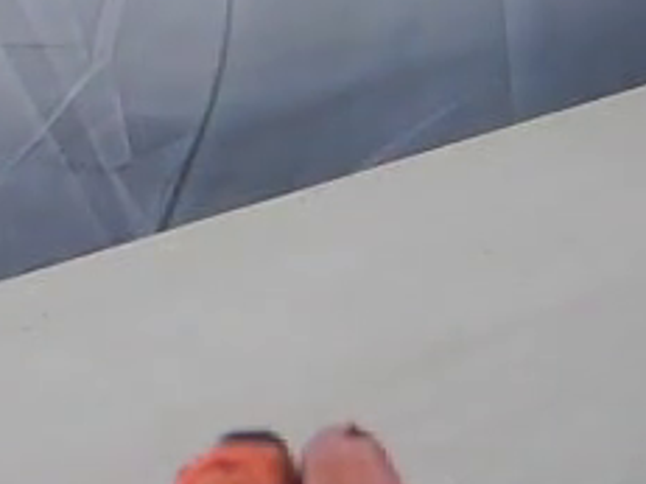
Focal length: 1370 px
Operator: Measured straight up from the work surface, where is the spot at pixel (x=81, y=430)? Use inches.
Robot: It's 0.0 in up.
